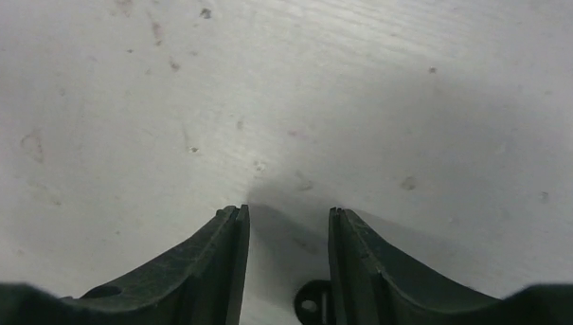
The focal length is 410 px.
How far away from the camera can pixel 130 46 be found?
15.8 cm

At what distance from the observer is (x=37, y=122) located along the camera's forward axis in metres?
0.17

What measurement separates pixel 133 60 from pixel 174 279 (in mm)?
106

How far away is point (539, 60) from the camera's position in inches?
5.01

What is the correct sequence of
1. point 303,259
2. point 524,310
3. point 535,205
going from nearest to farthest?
point 524,310 < point 535,205 < point 303,259

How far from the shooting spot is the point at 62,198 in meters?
0.18

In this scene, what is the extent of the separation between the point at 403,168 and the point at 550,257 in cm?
5.8

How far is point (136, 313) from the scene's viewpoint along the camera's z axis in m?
0.05

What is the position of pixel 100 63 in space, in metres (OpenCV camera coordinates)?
(-0.072, -0.039, 0.161)

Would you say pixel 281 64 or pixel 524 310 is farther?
pixel 281 64

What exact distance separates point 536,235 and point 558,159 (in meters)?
0.03

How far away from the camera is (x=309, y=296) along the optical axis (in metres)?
0.16

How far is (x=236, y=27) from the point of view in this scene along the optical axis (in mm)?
147

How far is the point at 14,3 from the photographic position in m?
0.17

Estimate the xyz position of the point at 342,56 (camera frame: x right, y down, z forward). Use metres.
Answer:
(0.019, -0.036, 0.141)

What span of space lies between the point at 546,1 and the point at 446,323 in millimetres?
121

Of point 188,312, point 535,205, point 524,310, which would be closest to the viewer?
point 524,310

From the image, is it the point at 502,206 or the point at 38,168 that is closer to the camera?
the point at 502,206

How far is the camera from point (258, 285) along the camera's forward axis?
0.537 ft

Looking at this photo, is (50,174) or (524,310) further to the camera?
(50,174)

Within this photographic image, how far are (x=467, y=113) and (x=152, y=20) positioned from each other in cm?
11.7

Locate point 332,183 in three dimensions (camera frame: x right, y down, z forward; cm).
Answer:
(1.7, 0.8, 14.9)

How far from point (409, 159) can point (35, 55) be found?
153 mm
